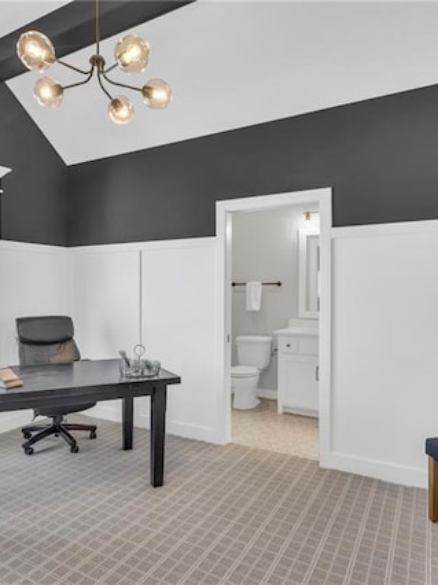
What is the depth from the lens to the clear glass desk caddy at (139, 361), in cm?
299.2
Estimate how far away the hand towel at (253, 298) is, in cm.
529.3
